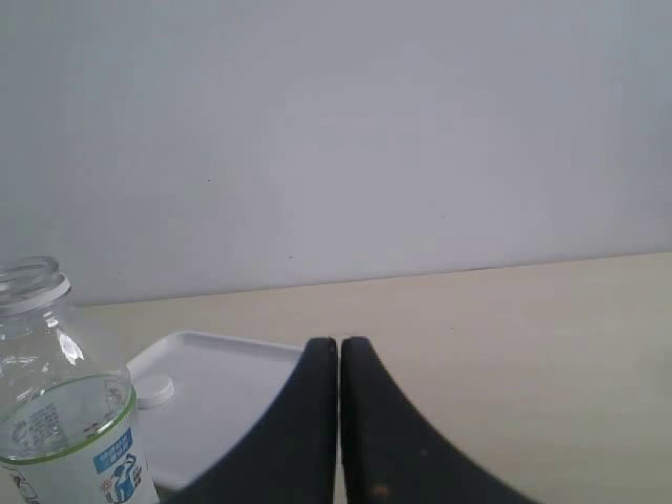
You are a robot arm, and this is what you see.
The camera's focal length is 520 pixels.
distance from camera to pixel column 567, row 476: 368 millimetres.
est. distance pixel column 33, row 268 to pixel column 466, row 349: 402 millimetres.
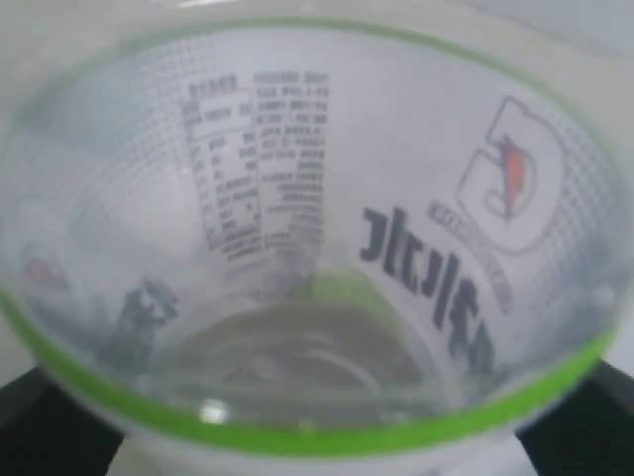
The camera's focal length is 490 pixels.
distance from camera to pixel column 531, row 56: 385 millimetres.
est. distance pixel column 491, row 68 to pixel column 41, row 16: 345 millimetres.
